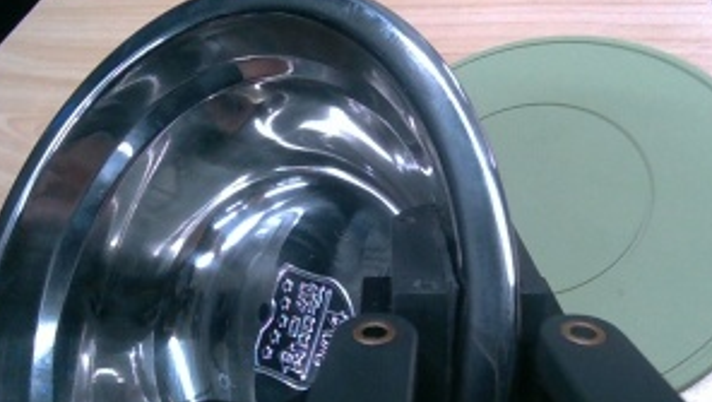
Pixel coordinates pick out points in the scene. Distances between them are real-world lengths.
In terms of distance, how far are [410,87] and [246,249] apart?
0.315ft

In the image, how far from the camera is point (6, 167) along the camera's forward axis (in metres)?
0.364

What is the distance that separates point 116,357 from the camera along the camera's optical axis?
6.52 inches

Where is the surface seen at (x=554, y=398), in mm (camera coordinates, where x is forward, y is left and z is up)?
(61, -24, -24)

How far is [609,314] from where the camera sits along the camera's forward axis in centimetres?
15.5

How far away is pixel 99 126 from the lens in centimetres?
16.2

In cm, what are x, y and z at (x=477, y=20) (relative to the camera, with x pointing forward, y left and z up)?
(25.6, -6.0, 8.9)

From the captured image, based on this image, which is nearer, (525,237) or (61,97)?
(525,237)

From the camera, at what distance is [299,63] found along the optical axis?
13.7 centimetres

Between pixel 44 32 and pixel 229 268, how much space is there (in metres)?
0.398

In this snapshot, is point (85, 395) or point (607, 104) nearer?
point (85, 395)

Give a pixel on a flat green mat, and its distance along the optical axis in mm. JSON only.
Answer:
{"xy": [636, 193], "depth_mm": 172}

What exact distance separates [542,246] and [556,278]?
0.042 feet

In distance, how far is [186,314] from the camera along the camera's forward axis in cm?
17.1

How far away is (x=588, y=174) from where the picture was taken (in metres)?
0.183

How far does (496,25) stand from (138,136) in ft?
0.554

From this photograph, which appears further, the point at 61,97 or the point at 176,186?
the point at 61,97

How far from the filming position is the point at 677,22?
0.207 m
